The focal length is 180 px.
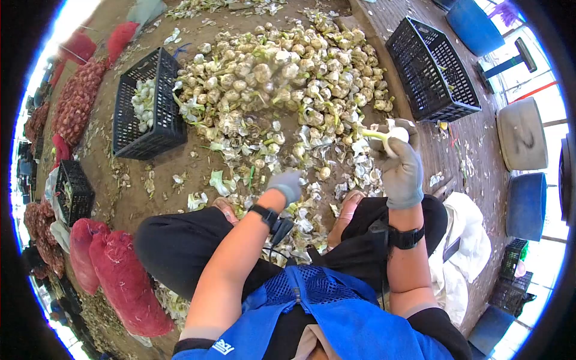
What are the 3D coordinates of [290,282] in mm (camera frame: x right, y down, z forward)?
(-5, 200, 326)

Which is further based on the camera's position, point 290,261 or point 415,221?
point 290,261

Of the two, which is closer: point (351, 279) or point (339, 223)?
point (351, 279)

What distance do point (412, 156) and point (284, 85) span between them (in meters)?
0.529

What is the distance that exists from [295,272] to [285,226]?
109 millimetres

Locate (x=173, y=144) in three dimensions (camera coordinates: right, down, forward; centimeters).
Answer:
(-53.3, -16.0, 67.9)

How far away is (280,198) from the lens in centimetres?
41.9

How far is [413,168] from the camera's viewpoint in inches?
8.58

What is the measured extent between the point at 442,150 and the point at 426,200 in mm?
553

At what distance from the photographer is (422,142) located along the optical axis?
638 mm

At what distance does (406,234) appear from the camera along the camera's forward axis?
25.5cm

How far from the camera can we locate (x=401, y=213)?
0.260m

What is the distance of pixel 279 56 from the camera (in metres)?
0.499

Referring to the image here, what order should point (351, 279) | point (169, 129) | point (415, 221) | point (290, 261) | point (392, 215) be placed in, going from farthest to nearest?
point (169, 129), point (290, 261), point (351, 279), point (392, 215), point (415, 221)

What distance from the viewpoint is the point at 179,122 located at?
2.167 feet

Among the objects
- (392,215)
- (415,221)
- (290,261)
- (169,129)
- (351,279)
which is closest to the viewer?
(415,221)

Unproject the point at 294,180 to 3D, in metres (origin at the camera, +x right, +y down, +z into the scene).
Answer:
(0.002, -0.001, 0.476)

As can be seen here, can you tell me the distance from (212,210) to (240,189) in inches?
6.19

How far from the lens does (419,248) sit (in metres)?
0.250

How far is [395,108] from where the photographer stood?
2.303 ft

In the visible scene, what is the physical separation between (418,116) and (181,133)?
40.27 inches

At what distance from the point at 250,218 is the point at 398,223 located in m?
0.277
